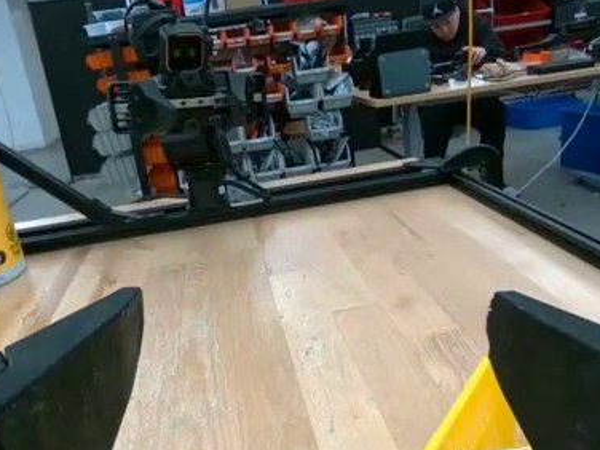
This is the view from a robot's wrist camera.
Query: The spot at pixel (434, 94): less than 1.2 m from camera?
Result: nope
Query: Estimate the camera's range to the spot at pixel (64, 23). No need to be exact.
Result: 3.9 m
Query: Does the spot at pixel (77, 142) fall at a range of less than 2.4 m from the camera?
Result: nope
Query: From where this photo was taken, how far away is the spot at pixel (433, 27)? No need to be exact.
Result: 2.4 m
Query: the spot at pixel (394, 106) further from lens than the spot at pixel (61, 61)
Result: nope
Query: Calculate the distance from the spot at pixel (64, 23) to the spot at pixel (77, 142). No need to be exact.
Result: 1.0 m
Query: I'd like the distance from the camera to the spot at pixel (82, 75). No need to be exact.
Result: 4.0 m
